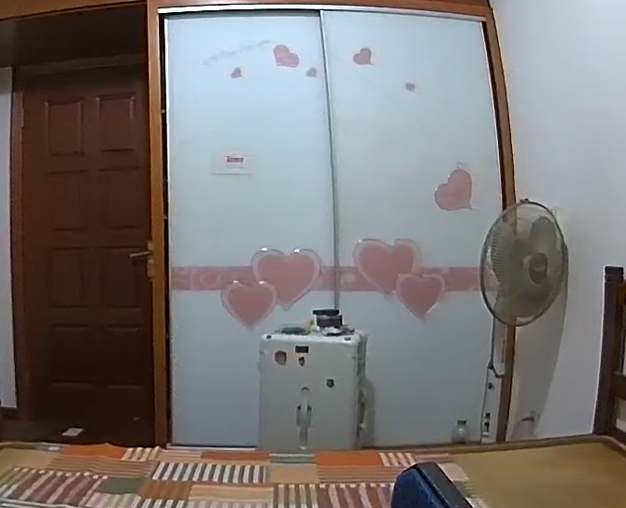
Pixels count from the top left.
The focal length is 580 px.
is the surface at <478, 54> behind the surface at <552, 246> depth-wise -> yes
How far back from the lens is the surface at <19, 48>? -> 260 cm
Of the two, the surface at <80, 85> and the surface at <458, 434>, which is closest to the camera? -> the surface at <458, 434>
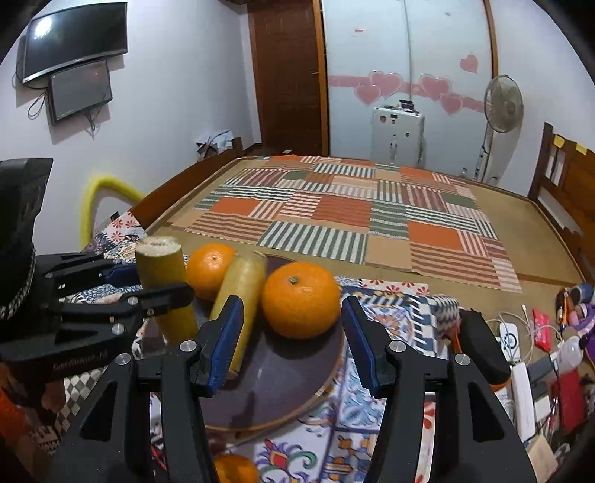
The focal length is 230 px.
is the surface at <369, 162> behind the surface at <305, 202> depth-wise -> yes
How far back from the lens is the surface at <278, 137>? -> 258 cm
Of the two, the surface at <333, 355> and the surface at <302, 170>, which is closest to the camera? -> the surface at <333, 355>
